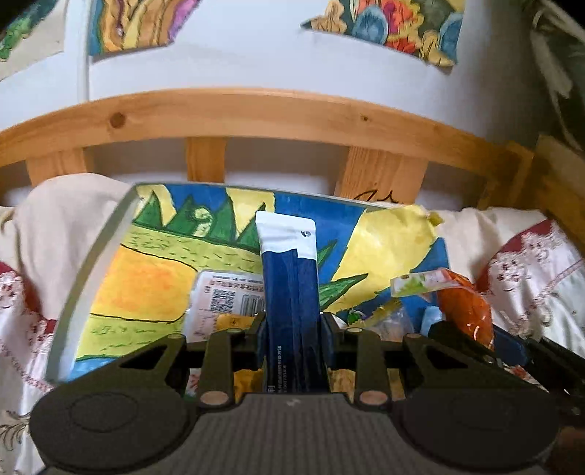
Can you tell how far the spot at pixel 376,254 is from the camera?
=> 28.5 cm
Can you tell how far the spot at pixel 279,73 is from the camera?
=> 29.3 cm
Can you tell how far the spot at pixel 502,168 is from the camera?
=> 34.0 cm
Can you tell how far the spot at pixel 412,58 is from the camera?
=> 28.7 cm
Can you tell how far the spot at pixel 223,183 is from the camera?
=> 28.9 cm
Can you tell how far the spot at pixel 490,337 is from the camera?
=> 12.9 cm
